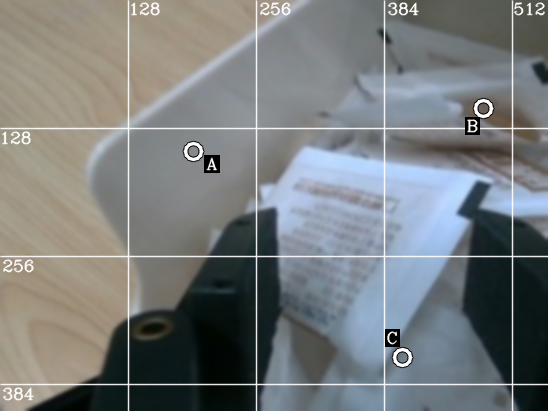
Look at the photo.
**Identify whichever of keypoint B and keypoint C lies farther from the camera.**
Keypoint B, by depth.

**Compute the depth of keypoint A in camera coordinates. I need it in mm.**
Estimated at 131 mm.

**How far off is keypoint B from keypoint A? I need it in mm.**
About 82 mm apart.

